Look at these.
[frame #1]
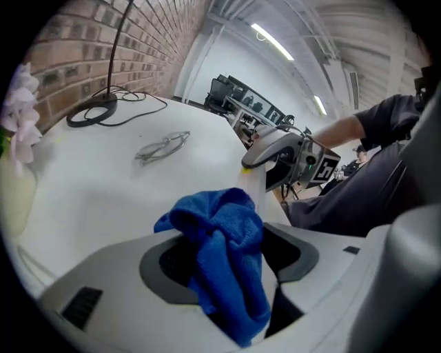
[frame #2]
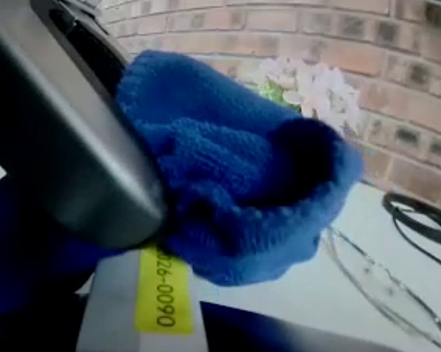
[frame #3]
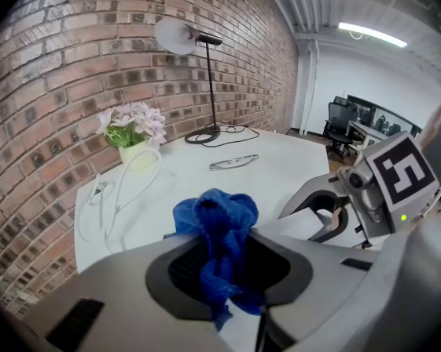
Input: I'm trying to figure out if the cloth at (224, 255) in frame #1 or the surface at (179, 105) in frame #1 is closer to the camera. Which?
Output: The cloth at (224, 255) in frame #1 is in front.
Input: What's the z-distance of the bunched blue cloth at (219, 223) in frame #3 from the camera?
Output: Around 9.0 centimetres.
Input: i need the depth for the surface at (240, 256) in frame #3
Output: I'd estimate 8.9 centimetres.
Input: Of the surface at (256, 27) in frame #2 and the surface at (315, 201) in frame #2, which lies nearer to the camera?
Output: The surface at (315, 201) in frame #2, I think.
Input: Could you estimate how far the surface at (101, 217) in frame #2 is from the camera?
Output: Estimated at 5.5 centimetres.
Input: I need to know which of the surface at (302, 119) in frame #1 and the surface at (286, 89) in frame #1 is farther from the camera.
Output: The surface at (302, 119) in frame #1 is the farther one.
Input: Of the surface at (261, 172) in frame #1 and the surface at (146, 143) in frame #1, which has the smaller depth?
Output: That's the surface at (261, 172) in frame #1.
